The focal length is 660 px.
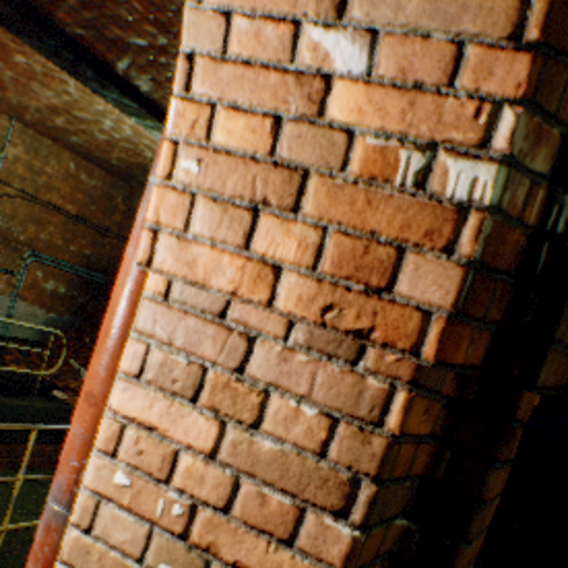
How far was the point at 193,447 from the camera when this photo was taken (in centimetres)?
136

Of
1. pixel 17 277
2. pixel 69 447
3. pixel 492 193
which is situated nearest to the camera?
pixel 492 193

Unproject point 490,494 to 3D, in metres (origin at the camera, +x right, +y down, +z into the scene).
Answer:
(0.46, 0.47, 1.41)

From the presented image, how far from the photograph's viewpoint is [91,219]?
14.4 metres

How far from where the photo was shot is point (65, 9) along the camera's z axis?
20.7 feet

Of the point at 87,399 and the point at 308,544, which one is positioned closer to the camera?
the point at 308,544

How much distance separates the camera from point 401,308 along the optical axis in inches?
47.6

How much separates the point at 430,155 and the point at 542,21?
0.25m

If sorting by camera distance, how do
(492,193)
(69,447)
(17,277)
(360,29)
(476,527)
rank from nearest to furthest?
1. (492,193)
2. (360,29)
3. (476,527)
4. (69,447)
5. (17,277)

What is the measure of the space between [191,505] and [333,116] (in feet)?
2.67

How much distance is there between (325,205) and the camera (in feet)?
4.26

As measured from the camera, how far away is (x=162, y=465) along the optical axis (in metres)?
1.38

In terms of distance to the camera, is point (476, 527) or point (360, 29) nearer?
point (360, 29)

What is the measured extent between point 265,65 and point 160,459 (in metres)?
0.82

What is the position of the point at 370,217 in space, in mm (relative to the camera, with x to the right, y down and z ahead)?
(157, -109, 1255)

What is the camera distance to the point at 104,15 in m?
6.34

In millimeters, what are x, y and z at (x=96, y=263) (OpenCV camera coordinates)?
(-4117, -347, 14739)

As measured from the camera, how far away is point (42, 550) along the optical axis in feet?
6.12

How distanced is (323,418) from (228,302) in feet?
1.06

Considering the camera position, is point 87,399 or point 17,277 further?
point 17,277

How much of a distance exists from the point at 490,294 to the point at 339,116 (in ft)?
1.44

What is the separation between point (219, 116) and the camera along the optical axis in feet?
4.64

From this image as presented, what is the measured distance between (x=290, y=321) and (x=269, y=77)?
461 millimetres
